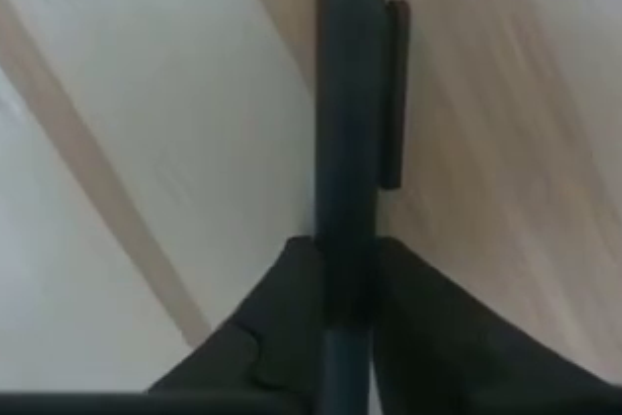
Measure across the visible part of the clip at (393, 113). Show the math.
Physical size ≈ 2.9 cm
Edges: (390, 189), (398, 1)
Size in pixels = √((398 - 390)² + (189 - 1)²) = 188 px
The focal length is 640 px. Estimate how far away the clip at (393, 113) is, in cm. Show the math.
Depth = focal length · physical size / size in pixels = 640 · 2.9 / 188 = 9.9 cm
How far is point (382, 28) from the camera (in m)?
0.09
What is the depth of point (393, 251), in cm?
9.7
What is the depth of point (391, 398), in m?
0.08
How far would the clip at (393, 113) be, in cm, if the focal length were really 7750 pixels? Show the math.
Depth = focal length · physical size / size in pixels = 7750 · 2.9 / 188 = 119.5 cm
